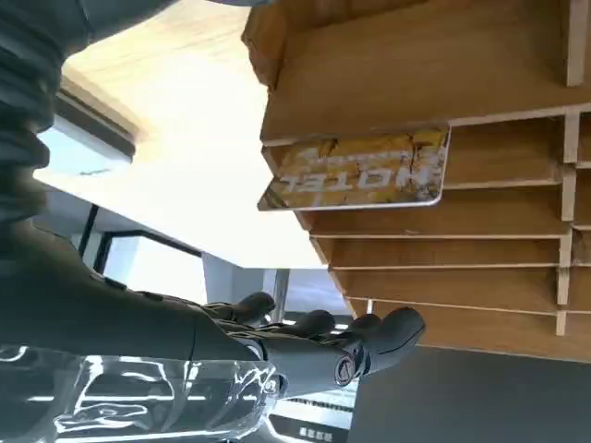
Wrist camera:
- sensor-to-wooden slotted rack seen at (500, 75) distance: 4 inches
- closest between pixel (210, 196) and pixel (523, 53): pixel (523, 53)
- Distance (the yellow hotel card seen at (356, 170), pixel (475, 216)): 2 inches
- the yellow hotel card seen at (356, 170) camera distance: 4 inches
